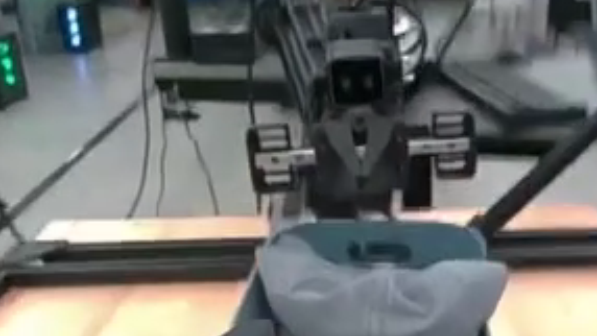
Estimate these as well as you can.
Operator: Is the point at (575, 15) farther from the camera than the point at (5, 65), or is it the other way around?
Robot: The point at (5, 65).
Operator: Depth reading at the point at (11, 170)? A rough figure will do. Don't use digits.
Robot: Three hundred ninety-seven centimetres.
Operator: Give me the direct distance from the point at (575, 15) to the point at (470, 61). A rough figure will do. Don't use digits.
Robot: Three hundred fifty-seven centimetres.
